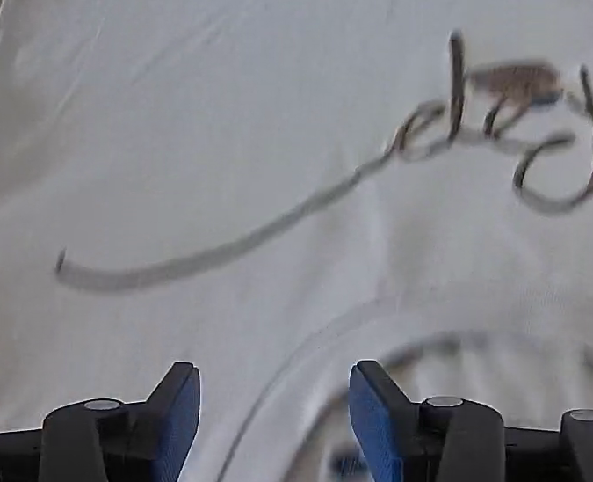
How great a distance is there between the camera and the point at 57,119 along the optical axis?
14.00 inches

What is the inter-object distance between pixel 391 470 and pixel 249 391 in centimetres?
11.3

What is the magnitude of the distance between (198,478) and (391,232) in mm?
121

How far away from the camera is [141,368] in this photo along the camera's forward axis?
0.220m

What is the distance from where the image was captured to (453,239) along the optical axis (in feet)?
0.806

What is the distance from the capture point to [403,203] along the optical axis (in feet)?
0.870

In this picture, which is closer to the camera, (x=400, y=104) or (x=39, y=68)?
(x=400, y=104)

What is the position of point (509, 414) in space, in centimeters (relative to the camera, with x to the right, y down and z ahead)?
(6.5, 5.3, 18.7)

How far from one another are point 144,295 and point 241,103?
0.137 m

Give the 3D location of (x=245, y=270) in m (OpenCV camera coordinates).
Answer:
(-0.019, 0.011, 0.250)

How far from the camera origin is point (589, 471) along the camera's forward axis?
77 mm

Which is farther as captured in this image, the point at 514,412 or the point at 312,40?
the point at 312,40

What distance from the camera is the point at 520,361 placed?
0.658 ft

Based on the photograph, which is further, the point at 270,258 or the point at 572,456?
the point at 270,258

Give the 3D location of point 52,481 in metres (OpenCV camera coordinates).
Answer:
(-0.031, 0.031, 0.076)

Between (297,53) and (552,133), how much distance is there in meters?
0.157

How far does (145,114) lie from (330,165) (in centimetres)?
11.8

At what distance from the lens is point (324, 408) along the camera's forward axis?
200 millimetres

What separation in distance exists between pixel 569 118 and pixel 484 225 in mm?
90

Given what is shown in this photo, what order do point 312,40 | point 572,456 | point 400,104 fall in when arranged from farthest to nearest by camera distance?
point 312,40 > point 400,104 > point 572,456

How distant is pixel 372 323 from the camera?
22.1 cm

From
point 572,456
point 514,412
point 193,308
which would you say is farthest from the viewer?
point 193,308

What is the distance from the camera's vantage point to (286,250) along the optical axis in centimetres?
25.5
